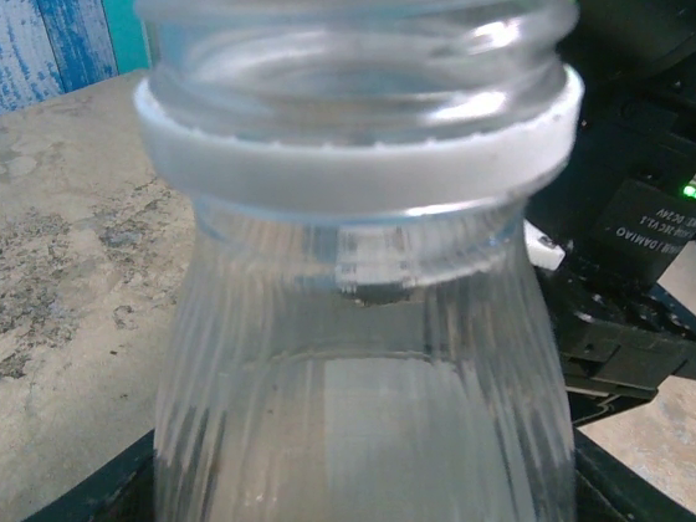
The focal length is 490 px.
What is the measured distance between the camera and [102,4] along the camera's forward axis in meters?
0.65

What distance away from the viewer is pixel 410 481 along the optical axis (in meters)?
0.07

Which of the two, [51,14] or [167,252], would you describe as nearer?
[167,252]

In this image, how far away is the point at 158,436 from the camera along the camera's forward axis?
0.08 metres

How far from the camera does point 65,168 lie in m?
0.45

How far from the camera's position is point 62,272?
1.056ft

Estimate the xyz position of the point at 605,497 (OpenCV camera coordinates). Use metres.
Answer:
(0.033, 0.030, 0.060)

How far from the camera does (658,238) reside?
0.15 meters

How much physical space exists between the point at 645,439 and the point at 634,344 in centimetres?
13.0

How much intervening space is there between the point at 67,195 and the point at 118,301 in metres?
0.16

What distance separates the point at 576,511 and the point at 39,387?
0.26m

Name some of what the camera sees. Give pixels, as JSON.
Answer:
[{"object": "white collar ring", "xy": [357, 162]}]

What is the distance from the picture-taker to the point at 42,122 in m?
0.53

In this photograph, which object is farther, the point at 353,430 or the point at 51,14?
the point at 51,14

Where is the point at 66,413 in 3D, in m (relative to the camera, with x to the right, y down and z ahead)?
(-0.135, 0.073, 0.234)

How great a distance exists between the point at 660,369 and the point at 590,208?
5.4 centimetres

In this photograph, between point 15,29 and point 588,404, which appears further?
point 15,29

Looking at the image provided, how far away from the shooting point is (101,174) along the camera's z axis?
1.436 feet
